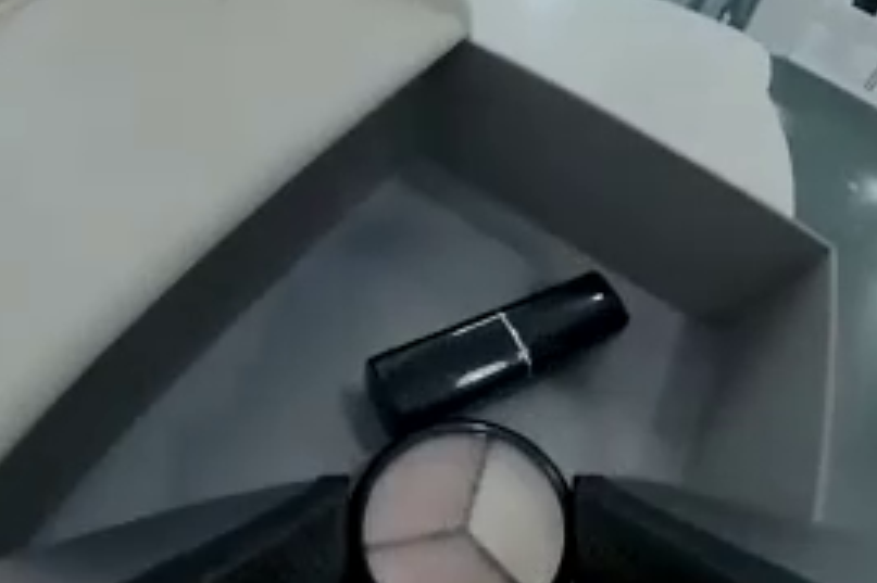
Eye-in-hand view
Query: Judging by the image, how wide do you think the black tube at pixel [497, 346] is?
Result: 2.1 cm.
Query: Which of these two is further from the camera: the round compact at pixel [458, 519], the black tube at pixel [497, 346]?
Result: The black tube.
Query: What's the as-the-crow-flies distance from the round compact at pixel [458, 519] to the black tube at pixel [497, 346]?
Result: 4.9 cm.
